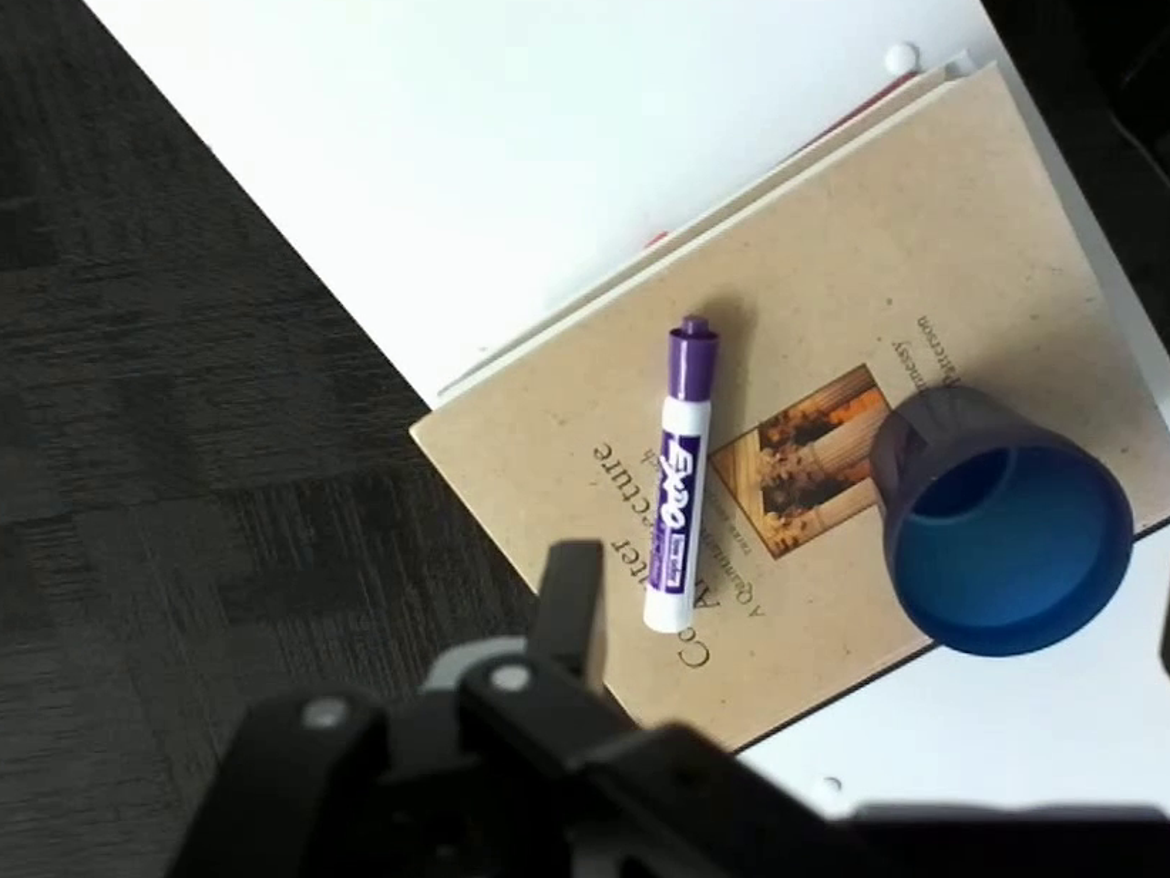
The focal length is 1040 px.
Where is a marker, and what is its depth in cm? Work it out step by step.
Position in the image: (682, 475)
Edge pixels: (667, 632), (695, 317)
Size in pixels = √((695 − 667)² + (632 − 317)²) = 316 px
Actual size ≈ 12.1 cm
Depth = focal length × actual size / size in pixels = 1040 × 12.1 / 316 = 39.8 cm
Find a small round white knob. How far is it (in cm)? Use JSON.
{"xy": [900, 57], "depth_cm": 43.6}
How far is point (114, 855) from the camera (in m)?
1.35
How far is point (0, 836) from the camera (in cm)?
133.1
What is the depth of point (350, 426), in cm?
113.5
